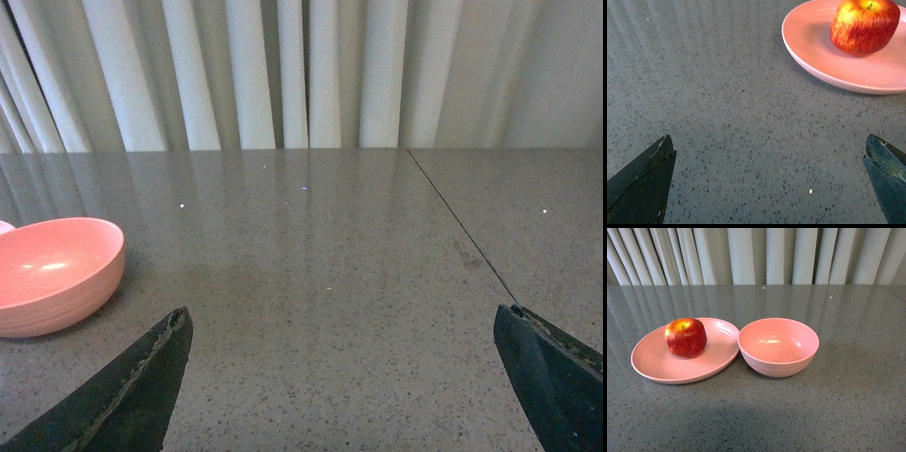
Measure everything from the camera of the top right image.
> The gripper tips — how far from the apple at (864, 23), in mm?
approximately 208 millimeters
